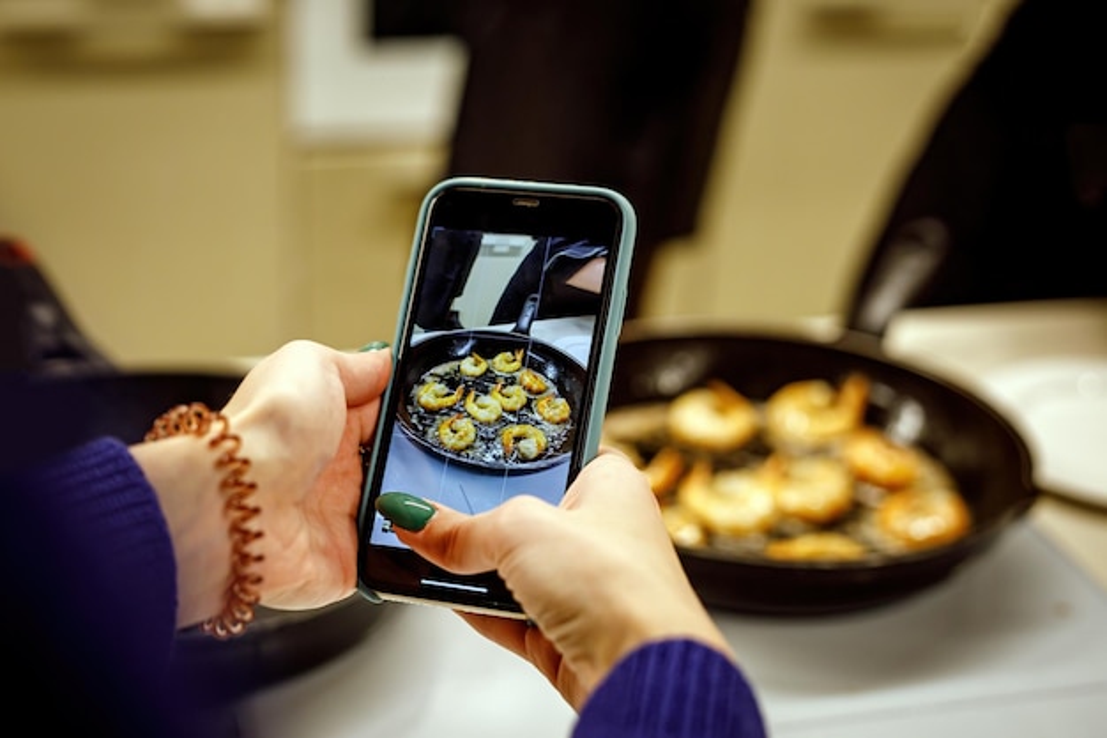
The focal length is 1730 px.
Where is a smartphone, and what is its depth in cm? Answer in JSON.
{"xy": [496, 365], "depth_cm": 56.2}
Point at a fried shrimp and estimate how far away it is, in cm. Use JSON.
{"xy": [816, 411], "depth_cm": 101.7}
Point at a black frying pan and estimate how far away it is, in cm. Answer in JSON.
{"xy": [892, 399], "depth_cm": 102.1}
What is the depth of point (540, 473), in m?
0.568
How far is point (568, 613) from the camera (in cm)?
55.7
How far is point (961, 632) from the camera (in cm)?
83.3
